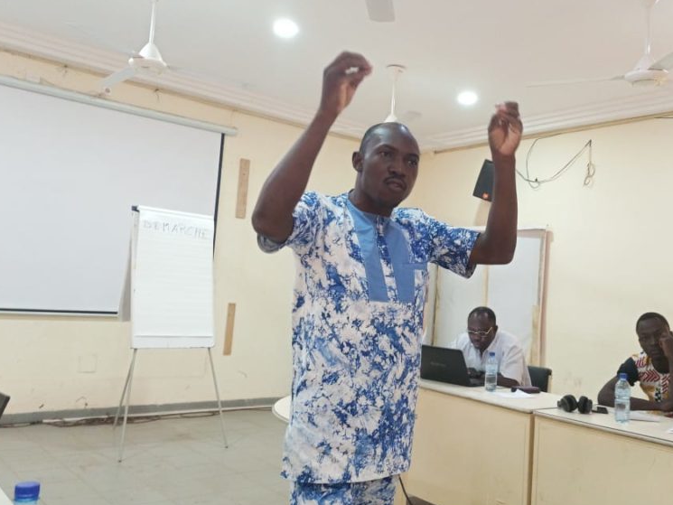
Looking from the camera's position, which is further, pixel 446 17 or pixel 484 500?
pixel 446 17

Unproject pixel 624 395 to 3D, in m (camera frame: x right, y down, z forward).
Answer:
(1.26, 0.62, 2.44)

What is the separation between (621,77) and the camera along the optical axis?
11.0 feet

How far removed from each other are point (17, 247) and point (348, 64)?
4.27 m

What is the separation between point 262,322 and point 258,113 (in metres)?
2.08

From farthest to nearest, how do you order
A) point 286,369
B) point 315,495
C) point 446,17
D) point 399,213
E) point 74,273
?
1. point 286,369
2. point 74,273
3. point 446,17
4. point 399,213
5. point 315,495

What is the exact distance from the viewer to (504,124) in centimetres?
122

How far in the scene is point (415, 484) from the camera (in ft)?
9.84

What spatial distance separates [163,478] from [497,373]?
2.10 meters

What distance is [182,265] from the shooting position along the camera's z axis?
4.34 meters

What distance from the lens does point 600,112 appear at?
4982 mm

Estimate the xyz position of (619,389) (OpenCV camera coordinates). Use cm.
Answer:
(124, 60, 245)

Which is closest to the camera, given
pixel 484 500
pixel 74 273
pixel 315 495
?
pixel 315 495

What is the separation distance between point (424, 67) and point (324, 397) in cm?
401

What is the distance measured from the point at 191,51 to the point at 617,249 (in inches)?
155

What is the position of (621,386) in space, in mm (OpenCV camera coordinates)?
(1258, 591, 2468)

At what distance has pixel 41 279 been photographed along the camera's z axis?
464cm

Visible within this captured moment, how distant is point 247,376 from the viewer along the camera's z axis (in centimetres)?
565

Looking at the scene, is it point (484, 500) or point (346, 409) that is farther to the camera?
point (484, 500)

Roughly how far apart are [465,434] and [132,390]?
328 centimetres

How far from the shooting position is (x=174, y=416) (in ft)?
16.8

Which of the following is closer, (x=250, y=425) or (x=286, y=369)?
(x=250, y=425)

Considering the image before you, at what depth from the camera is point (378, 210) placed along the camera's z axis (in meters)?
1.23
